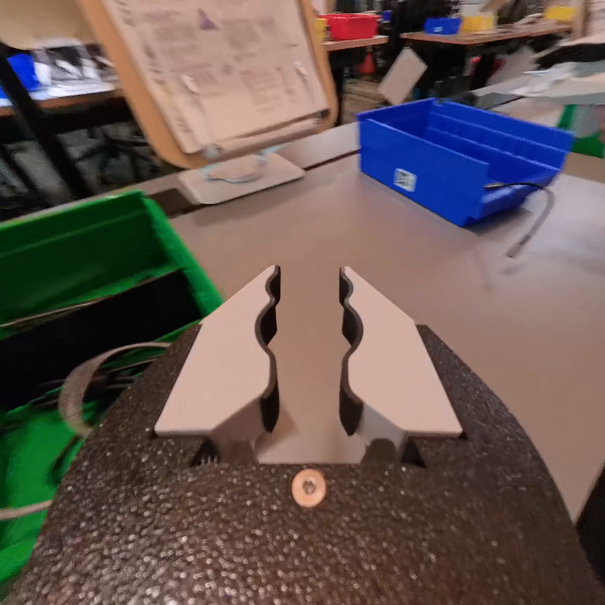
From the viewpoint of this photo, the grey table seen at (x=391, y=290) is 34.9 cm away.
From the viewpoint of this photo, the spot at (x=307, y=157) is 63.9 cm away.
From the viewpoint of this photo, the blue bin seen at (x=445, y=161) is 39.3 cm away.
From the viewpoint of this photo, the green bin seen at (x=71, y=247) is 32.7 cm away.
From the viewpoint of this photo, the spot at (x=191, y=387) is 7.4 cm away.
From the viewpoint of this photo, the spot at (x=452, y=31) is 265.5 cm away.
